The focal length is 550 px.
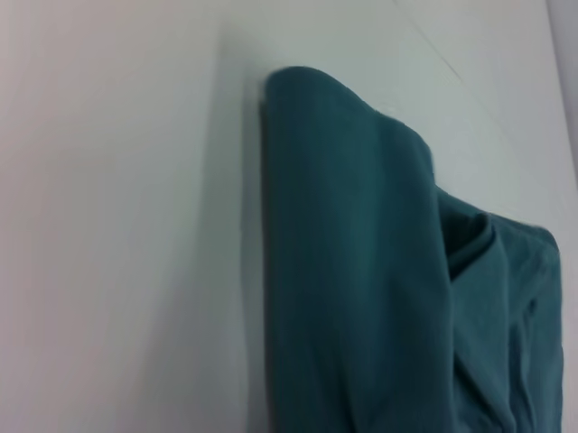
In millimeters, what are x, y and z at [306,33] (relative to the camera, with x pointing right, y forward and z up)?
(12, 294, 100)

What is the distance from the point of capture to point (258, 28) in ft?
0.852

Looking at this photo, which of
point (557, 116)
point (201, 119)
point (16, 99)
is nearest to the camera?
point (16, 99)

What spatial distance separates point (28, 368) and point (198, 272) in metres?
0.065

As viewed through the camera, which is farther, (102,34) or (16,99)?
(102,34)

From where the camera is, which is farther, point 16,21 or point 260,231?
point 260,231

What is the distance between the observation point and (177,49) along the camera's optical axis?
8.38 inches

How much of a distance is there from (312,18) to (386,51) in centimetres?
8.8

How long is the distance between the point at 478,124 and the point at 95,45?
15.83 inches

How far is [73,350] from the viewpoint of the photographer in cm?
15.3

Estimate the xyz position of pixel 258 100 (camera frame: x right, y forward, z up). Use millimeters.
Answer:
(-11, 246, 54)

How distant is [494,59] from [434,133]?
246 mm

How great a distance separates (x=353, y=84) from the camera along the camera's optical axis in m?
0.323

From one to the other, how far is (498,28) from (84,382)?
0.641 meters

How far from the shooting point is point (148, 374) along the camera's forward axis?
169 millimetres

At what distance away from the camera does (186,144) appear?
20.4 centimetres

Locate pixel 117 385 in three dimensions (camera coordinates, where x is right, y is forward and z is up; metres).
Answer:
(-0.048, 0.160, -0.048)

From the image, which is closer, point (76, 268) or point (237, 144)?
point (76, 268)

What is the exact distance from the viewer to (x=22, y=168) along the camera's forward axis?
0.502 feet

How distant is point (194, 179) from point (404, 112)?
215 millimetres

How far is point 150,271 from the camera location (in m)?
0.178

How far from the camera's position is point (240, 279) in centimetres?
20.9

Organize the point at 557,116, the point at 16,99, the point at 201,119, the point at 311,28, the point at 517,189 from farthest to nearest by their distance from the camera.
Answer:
the point at 557,116, the point at 517,189, the point at 311,28, the point at 201,119, the point at 16,99
